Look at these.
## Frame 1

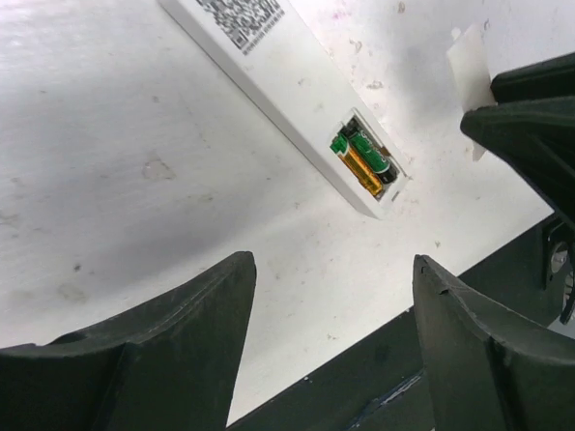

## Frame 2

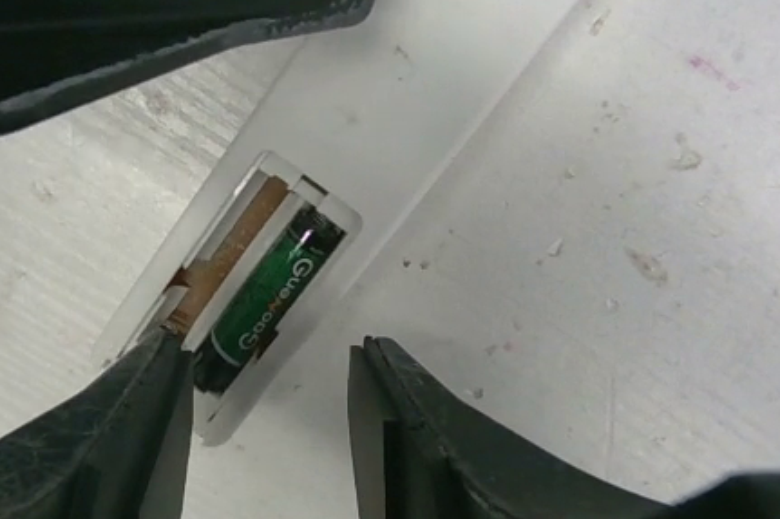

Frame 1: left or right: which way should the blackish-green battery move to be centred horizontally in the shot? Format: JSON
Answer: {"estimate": "left"}
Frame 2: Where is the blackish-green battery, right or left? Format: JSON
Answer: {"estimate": "left"}
